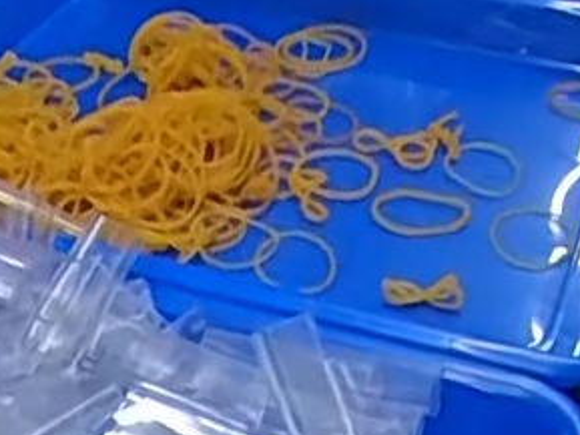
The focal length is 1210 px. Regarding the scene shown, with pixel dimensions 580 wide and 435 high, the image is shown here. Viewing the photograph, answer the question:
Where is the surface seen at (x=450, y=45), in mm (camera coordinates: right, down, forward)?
(75, -81, 570)

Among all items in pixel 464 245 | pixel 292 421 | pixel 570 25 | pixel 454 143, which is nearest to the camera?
pixel 292 421

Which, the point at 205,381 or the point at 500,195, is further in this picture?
the point at 500,195

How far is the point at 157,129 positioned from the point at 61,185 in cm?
4.3

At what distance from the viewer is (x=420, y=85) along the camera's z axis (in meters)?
0.580

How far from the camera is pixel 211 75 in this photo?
530mm

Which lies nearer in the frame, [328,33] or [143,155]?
[143,155]

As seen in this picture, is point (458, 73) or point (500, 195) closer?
point (500, 195)

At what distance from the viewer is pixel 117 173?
1.518ft

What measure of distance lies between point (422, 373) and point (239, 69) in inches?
8.47

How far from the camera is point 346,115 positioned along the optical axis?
521 millimetres

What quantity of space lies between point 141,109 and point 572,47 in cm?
20.5

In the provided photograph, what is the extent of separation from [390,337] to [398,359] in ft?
0.042

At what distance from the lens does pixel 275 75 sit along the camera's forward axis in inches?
21.50

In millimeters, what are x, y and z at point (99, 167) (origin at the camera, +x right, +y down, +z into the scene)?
(-72, -19, 462)

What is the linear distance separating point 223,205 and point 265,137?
0.040 metres

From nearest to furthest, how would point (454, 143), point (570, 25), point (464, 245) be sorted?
point (464, 245)
point (454, 143)
point (570, 25)

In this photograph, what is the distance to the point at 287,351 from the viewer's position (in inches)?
13.89

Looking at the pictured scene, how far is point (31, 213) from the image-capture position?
43.4 centimetres

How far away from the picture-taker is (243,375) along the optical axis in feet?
1.155

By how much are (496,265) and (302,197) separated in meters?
0.083

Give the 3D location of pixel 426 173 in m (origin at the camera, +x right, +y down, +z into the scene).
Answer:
(0.055, -0.018, 0.491)

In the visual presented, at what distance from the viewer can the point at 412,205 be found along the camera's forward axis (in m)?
0.473
